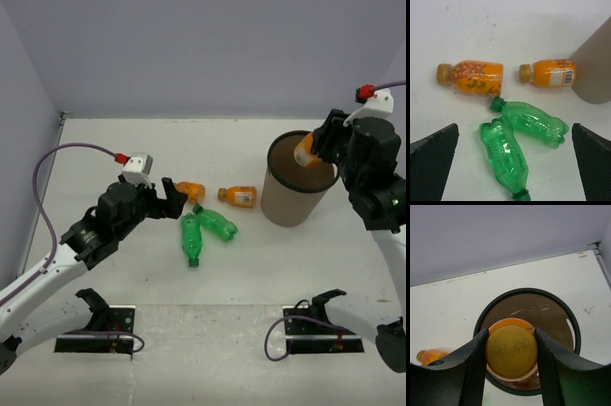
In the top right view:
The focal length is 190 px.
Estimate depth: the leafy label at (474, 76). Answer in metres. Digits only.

0.330

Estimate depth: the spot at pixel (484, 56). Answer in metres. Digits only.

0.423

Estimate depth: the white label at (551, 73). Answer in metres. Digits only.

0.391

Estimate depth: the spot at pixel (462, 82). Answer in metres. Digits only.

0.332

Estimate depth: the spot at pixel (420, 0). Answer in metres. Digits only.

0.417

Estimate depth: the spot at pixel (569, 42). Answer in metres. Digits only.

0.518

